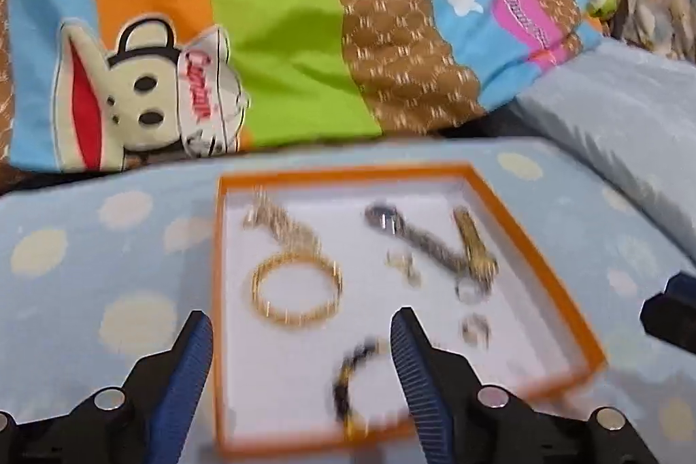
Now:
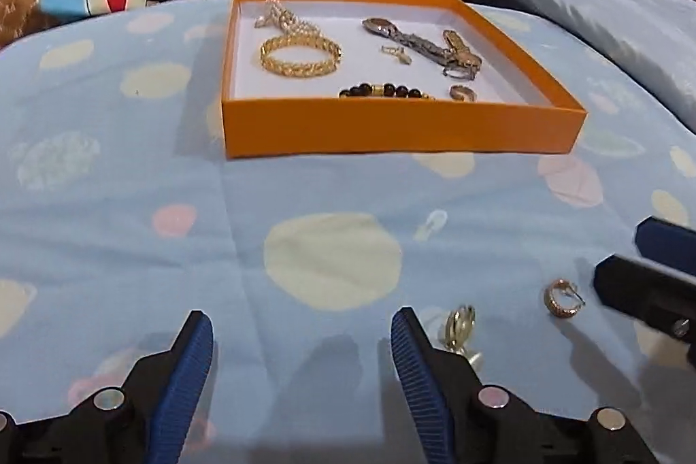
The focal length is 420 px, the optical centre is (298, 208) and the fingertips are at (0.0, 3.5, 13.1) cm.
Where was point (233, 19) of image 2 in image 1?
[219, 222]
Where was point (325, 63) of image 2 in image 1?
[326, 304]
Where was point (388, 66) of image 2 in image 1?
[395, 290]
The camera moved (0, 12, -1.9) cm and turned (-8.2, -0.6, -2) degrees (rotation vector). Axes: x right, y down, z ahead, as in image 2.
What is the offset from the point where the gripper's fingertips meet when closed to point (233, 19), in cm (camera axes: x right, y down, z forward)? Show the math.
In image 1: (219, 222)
Lens distortion: too large to triangulate
Depth ≈ 28.4 cm
Right of the camera ≈ -4.8 cm
Down from the camera ≈ -13.9 cm
Offset = (right, down, depth) − fingertips = (-4.8, -13.9, 28.4) − (0.0, 3.5, 13.1) = (-4.8, -17.4, 15.3) cm
Would the fingertips close on that exact spot? no
